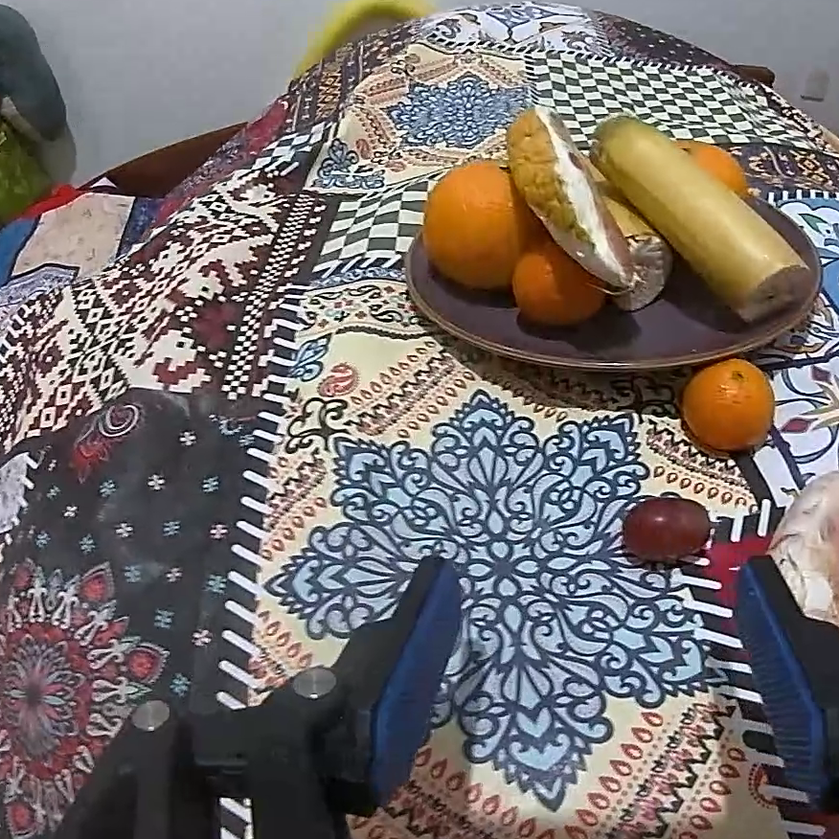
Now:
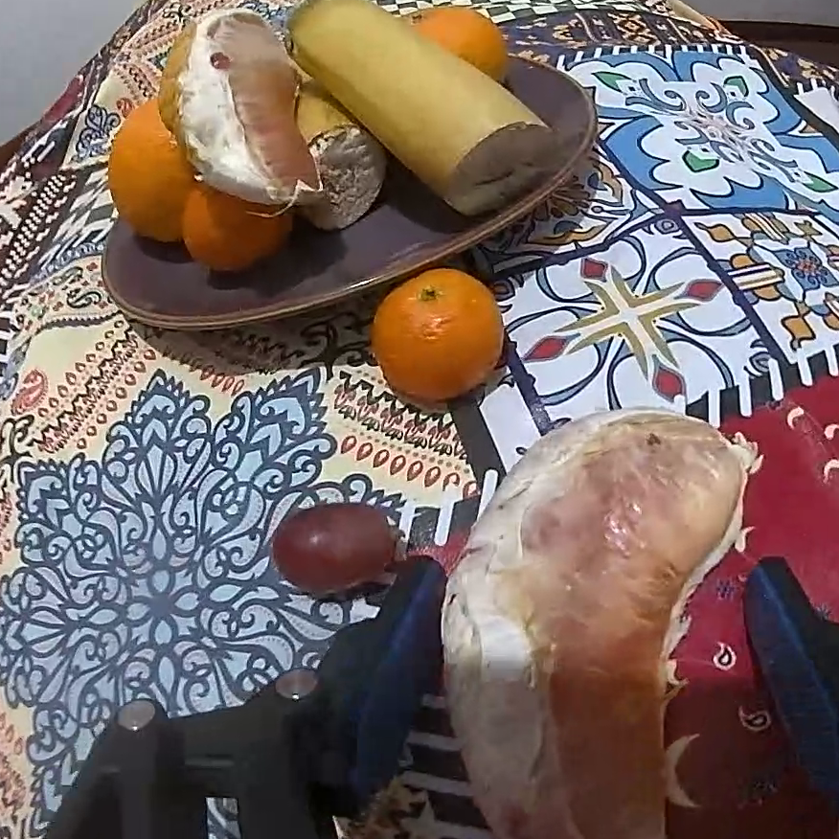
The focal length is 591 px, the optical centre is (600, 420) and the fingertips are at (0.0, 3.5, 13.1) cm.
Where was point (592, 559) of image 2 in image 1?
out of view
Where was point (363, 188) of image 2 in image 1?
[653, 283]
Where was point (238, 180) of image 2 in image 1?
[605, 264]
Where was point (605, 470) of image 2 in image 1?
out of view
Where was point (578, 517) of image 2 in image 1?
out of view
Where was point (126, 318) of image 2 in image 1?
[443, 342]
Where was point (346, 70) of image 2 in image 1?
[658, 191]
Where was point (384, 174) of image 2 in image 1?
[668, 275]
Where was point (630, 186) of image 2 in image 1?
[838, 315]
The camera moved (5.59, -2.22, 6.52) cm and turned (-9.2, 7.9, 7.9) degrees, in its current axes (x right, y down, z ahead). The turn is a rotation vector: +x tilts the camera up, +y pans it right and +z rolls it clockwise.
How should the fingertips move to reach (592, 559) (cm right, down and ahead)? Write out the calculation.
In image 1: out of view, so can't triangulate
Depth ≈ 10.8 cm
Right of the camera = (x − centre x) × depth ÷ focal length = (592 − 600) × 10.8 ÷ 591 = -0.1 cm
Down from the camera = (y − centre y) × depth ÷ focal length = (559 − 420) × 10.8 ÷ 591 = 2.5 cm
Offset = (right, down, depth) − fingertips = (-0.1, 2.5, 10.8) − (0.0, 3.5, 13.1) = (-0.1, -1.0, -2.3) cm
Between the fingers? maybe
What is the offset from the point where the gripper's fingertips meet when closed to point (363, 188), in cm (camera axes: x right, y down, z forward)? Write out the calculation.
In image 1: (653, 283)
Lens distortion: too large to triangulate
Depth ≈ 17.1 cm
Right of the camera ≈ -7.7 cm
Down from the camera ≈ -7.6 cm
Offset = (right, down, depth) − fingertips = (-7.7, -7.6, 17.1) − (0.0, 3.5, 13.1) = (-7.7, -11.1, 4.0) cm
Between the fingers? no
